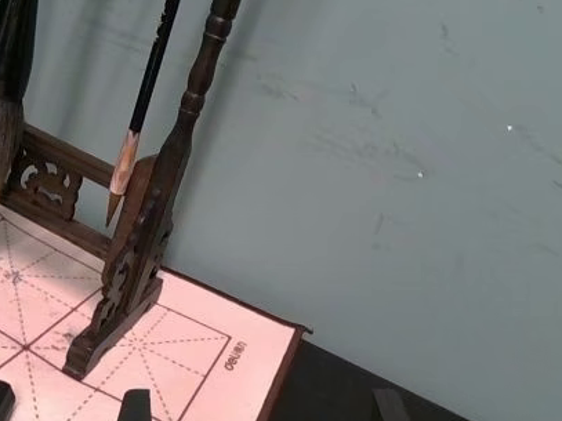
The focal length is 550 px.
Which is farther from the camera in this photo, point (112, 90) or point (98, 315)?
point (112, 90)

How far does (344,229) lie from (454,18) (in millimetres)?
158

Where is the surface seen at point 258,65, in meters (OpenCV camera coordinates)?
(-0.016, -0.101, 0.386)

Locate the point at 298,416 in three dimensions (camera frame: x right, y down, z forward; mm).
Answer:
(11, 129, 337)

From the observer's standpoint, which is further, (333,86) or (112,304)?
(333,86)

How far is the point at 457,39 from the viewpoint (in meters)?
0.357

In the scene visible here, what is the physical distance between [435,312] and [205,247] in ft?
0.601

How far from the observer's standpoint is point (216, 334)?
0.379 m

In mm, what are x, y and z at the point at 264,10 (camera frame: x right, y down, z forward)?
(-12, -135, 374)

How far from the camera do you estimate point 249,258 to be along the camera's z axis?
0.429 m

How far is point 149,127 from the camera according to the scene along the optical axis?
41.5cm

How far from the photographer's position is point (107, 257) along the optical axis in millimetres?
321

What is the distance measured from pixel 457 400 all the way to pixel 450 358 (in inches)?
1.46

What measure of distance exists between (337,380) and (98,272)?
7.51 inches

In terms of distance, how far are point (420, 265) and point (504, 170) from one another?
0.087m

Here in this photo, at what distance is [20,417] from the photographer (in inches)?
10.24

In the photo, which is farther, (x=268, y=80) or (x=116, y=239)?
(x=268, y=80)

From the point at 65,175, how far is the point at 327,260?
0.659 ft

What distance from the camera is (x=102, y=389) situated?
0.297m

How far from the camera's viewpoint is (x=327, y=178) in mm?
400

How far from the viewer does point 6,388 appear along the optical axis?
25.1 centimetres
